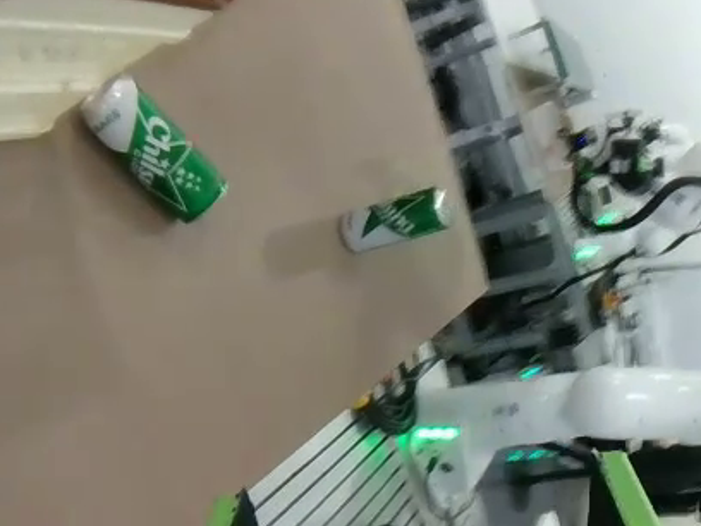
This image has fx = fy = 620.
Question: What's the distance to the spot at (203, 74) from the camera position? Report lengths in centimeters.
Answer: Roughly 67.5 cm from the viewpoint.

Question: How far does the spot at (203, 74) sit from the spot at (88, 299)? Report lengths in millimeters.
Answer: Best guess: 318 mm.

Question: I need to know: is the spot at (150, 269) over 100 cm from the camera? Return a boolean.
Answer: False

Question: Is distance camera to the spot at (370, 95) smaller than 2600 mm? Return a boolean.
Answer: True

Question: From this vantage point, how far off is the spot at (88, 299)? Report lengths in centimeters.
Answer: I'd estimate 47.2 cm.

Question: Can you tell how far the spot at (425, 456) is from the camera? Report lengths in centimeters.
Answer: Somewhere near 102.2 cm.

